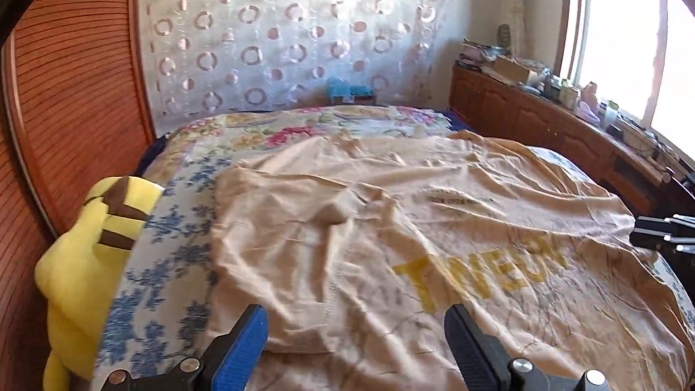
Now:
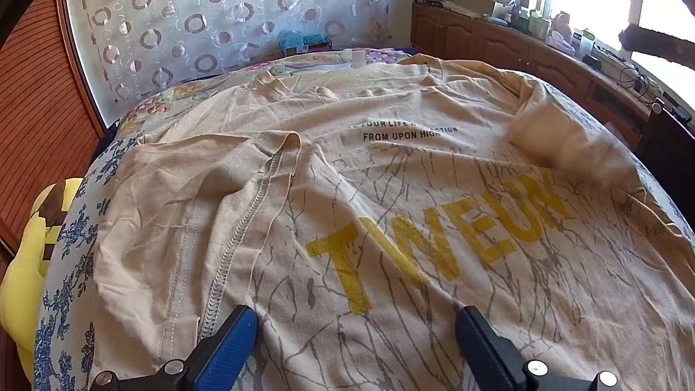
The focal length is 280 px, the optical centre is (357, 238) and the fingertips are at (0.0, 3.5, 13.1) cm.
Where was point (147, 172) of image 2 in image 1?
[261, 193]
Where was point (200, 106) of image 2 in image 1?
[292, 147]
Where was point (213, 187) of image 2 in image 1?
[324, 217]
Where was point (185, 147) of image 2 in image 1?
[292, 181]
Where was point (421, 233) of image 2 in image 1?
[466, 269]
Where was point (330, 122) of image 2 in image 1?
[402, 183]
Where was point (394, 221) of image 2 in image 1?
[449, 259]
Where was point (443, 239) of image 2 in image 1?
[481, 274]
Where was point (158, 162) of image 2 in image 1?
[269, 187]
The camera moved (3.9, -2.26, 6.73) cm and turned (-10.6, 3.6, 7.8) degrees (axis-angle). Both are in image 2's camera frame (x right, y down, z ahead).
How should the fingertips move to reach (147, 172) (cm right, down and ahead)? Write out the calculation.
Same point in image 1: (261, 193)
Lens distortion: too large to triangulate
Depth ≈ 15.6 cm
Right of the camera ≈ -15.1 cm
Down from the camera ≈ -4.8 cm
From the fingertips = (right, down, depth) − fingertips = (-15.1, -4.8, 15.6) − (0.0, 3.5, 13.1) = (-15.1, -8.3, 2.5) cm
Would closing now pinch that exact spot? no
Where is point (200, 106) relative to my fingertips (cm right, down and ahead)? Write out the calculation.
Same point in image 1: (292, 147)
Lens distortion: too large to triangulate
Depth ≈ 22.3 cm
Right of the camera ≈ -15.5 cm
Down from the camera ≈ -13.1 cm
From the fingertips = (right, down, depth) − fingertips = (-15.5, -13.1, 22.3) − (0.0, 3.5, 13.1) = (-15.5, -16.6, 9.2) cm
Would closing now pinch that exact spot? no
